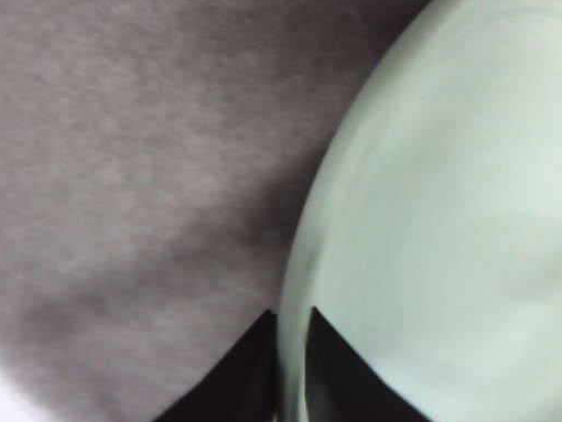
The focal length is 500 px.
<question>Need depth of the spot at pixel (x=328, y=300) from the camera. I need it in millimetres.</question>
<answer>156 mm</answer>
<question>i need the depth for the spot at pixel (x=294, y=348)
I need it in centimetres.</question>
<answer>10.9 cm</answer>
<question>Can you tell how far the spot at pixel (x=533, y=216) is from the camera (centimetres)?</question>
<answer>18.7 cm</answer>
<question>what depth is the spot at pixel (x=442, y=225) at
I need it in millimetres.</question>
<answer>173 mm</answer>
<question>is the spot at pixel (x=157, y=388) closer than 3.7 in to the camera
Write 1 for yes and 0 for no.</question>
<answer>0</answer>
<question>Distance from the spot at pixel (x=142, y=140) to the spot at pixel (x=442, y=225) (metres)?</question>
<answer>0.103 m</answer>
